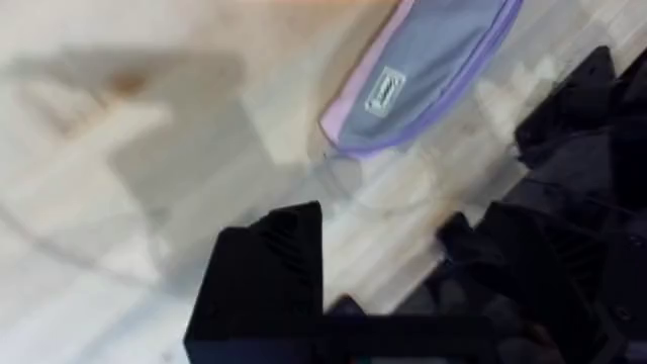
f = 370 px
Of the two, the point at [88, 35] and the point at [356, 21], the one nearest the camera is the point at [88, 35].
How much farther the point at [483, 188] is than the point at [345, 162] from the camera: 10 cm.
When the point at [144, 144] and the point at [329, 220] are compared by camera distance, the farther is the point at [329, 220].
